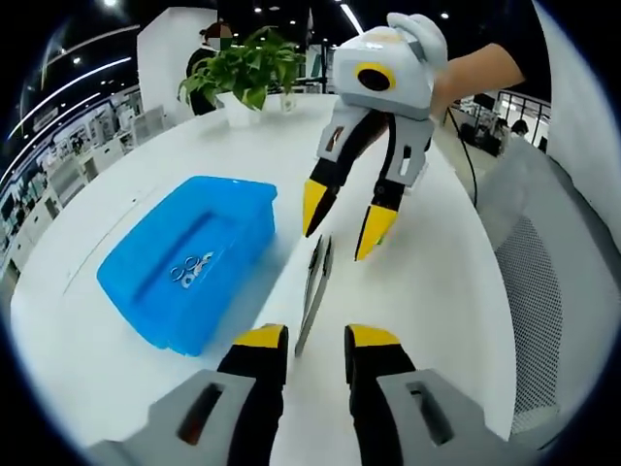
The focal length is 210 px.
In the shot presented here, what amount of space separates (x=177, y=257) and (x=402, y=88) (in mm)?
252

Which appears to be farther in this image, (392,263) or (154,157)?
(154,157)

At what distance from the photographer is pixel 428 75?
3.69 inches

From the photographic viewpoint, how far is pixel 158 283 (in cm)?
15.7

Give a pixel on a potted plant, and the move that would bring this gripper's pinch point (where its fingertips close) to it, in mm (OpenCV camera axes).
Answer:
(253, 68), offset (-169, -506, 287)

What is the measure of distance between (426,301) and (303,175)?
0.807 ft

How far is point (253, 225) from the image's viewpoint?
0.550ft

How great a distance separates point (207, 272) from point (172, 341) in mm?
52

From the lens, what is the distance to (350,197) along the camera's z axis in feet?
0.879

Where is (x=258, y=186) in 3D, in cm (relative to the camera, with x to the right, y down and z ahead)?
(-5.4, -4.5, 18.9)

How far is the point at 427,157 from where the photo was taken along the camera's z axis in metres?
0.407

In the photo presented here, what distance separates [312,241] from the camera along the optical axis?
0.209 metres

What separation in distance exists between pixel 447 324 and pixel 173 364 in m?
0.228

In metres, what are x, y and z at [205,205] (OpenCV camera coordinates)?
(-0.136, -0.035, 0.227)

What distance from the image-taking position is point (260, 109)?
19.72 inches

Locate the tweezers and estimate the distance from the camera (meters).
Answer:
[312, 292], 0.165 meters

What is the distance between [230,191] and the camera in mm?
206

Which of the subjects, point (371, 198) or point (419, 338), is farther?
point (371, 198)

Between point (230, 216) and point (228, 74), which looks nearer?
point (230, 216)
